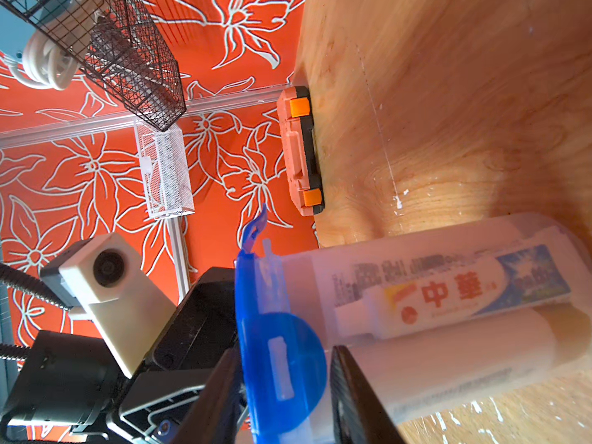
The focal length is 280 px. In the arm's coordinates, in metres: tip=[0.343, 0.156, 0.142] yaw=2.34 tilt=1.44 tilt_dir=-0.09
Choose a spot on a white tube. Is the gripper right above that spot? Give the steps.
White tube: pixel (458, 358)
Going straight down, the gripper lands at: (288, 363)
Gap right in the picture: about 0.010 m
Gap up in the picture: about -0.005 m
Picture right, in the arm's axes = (cos(yaw), sin(yaw)) = (cos(2.34), sin(2.34)) = (-0.696, 0.718)
Picture up, in the arm's axes = (-sin(yaw), cos(yaw)) = (-0.718, -0.696)
Move = gap right * picture right + gap up * picture up = 0.010 * (-0.696, 0.718) + (-0.005) * (-0.718, -0.696) = (-0.003, 0.011) m
New position = tip + move = (0.343, 0.156) + (-0.003, 0.011) = (0.340, 0.167) m
Distance to move = sqrt((-0.003)^2 + 0.011^2) = 0.011 m
Lined up (within 0.02 m)? 0.011 < 0.02, so yes
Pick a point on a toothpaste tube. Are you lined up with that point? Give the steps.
Toothpaste tube: pixel (458, 293)
Going straight down, the gripper lands at: (288, 363)
Gap right in the picture: about -0.010 m, after correcting for the viewing angle (in raw pixels, the point is right of the landing spot)
Gap up in the picture: about -0.004 m
Picture right, in the arm's axes = (cos(yaw), sin(yaw)) = (cos(2.34), sin(2.34)) = (-0.696, 0.718)
Picture up, in the arm's axes = (-sin(yaw), cos(yaw)) = (-0.718, -0.696)
Move = gap right * picture right + gap up * picture up = -0.010 * (-0.696, 0.718) + (-0.004) * (-0.718, -0.696) = (0.010, -0.004) m
New position = tip + move = (0.343, 0.156) + (0.010, -0.004) = (0.353, 0.152) m
Distance to move = sqrt(0.010^2 + (-0.004)^2) = 0.011 m
Lined up (within 0.02 m)? 0.011 < 0.02, so yes
